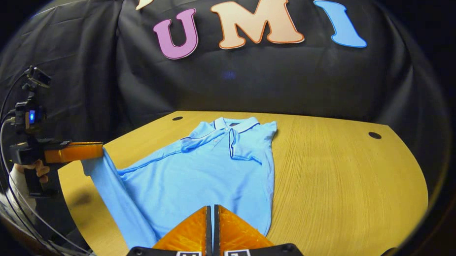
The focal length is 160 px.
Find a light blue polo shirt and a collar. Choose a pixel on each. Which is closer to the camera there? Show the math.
Light blue polo shirt: at (211, 170), depth ~ 33.0 cm
Collar: at (222, 123), depth ~ 57.1 cm
Comparison: 33.0 < 57.1
Closer to the camera: light blue polo shirt
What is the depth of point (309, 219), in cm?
17.0
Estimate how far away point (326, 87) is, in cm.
47.1
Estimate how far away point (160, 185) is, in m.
0.295
